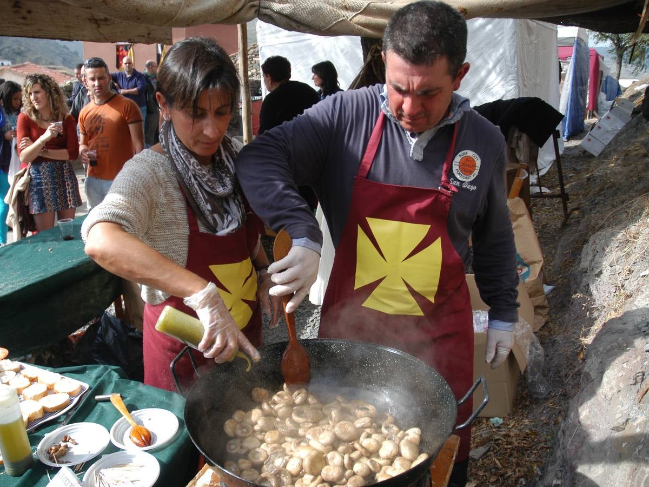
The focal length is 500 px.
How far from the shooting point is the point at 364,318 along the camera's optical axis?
2.02 metres

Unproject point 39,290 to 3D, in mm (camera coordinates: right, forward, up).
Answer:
(-1740, 2972, -289)

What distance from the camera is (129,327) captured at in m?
3.53

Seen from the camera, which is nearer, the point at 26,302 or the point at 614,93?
the point at 26,302

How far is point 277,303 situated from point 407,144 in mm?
787

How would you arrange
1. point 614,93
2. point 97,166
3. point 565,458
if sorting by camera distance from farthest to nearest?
point 614,93 → point 97,166 → point 565,458

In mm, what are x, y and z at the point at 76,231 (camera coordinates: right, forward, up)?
(-1984, 3906, 97)

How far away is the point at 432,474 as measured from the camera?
1.54m

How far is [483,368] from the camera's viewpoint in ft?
11.0

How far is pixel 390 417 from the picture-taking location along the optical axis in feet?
5.27

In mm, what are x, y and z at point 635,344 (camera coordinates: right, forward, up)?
(1709, 2772, -557)

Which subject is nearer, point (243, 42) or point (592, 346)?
point (592, 346)

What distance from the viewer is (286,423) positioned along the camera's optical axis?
1546 millimetres

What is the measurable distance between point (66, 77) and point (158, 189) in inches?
996

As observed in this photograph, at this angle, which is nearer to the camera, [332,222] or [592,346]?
[332,222]

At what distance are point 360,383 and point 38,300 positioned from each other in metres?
2.24

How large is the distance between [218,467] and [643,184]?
5705 millimetres

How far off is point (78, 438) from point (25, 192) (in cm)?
411

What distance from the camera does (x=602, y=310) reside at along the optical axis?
3646 mm

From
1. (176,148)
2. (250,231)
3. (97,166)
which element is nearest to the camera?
(176,148)

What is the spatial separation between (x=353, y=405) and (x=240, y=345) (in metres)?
0.46

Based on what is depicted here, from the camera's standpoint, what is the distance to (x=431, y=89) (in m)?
1.62

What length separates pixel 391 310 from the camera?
1.95 metres
